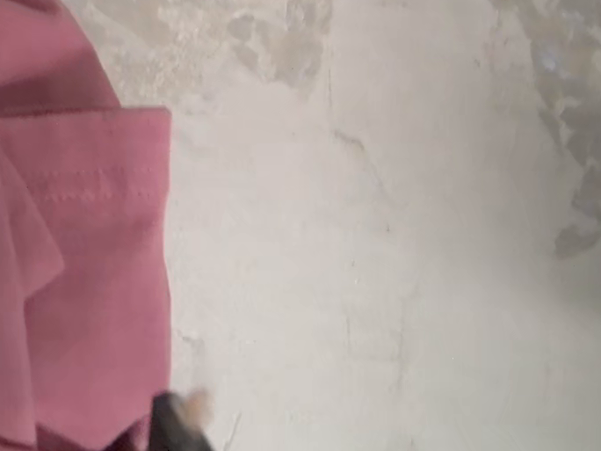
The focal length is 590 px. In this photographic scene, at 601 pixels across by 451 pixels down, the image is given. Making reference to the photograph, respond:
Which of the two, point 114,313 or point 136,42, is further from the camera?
point 136,42

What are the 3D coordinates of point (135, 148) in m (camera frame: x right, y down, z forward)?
(-0.043, -0.018, 0.159)

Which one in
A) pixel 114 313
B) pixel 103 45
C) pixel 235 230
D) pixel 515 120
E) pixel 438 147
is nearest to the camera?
pixel 114 313

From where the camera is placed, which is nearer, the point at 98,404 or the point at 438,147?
the point at 98,404

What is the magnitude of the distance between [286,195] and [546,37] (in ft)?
0.631

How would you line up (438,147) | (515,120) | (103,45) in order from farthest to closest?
(515,120) → (438,147) → (103,45)

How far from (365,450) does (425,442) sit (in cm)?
3.1

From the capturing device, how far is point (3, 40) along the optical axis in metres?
0.152

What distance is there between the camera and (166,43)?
10.09 inches

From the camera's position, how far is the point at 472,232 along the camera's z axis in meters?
0.346

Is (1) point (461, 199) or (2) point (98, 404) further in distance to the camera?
(1) point (461, 199)

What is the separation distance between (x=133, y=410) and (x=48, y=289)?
1.53 inches

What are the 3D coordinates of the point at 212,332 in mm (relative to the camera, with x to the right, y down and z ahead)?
(-37, 41, 260)

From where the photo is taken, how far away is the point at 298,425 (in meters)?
0.281

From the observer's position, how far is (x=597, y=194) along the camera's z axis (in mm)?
396

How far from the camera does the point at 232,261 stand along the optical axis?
10.56 inches

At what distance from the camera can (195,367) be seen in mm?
255

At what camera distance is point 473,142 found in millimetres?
352

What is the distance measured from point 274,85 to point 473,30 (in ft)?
0.424

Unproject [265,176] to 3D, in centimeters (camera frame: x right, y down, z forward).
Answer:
(-1.6, -2.0, 28.1)

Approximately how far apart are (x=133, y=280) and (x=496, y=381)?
224 mm

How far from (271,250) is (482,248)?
0.379 ft

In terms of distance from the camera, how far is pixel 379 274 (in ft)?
1.021
